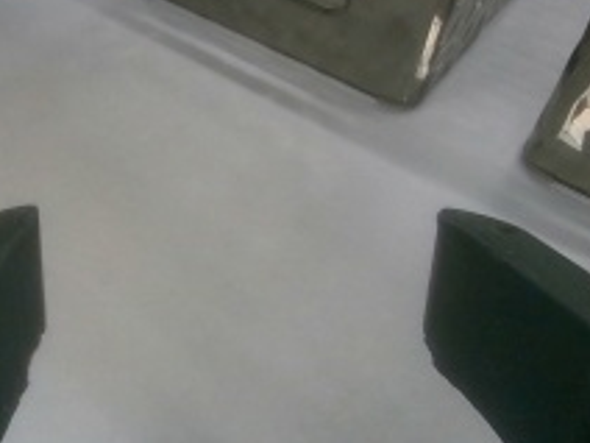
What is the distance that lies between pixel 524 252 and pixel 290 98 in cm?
17.1

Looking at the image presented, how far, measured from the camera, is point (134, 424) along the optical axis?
167mm

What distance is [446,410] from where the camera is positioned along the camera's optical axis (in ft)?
0.59

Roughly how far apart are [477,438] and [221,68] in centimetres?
16.8

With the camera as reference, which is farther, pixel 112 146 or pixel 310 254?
pixel 112 146

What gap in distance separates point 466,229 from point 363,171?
13.5 cm

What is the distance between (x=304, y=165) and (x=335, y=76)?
0.155ft

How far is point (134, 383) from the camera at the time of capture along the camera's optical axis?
0.17 metres

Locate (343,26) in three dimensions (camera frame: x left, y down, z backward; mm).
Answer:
(-17, -73, -233)

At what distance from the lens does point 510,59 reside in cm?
27.2

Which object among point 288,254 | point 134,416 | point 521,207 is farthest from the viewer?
point 521,207

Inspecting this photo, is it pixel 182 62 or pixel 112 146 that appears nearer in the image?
pixel 112 146

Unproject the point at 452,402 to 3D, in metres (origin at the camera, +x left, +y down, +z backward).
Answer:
(-0.043, 0.051, -0.182)

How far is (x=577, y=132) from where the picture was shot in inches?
8.42

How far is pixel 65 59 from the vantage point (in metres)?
0.25

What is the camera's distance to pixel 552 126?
22.0 cm

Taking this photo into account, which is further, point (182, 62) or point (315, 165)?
point (182, 62)

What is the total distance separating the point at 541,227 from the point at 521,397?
0.14 m

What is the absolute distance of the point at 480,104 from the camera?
0.25m

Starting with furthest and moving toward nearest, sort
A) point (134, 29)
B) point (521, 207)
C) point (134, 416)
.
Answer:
point (134, 29) > point (521, 207) > point (134, 416)

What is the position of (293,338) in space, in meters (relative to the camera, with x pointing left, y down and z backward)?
(0.001, 0.035, -0.188)

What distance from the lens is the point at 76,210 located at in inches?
8.18

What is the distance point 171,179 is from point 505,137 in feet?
0.41
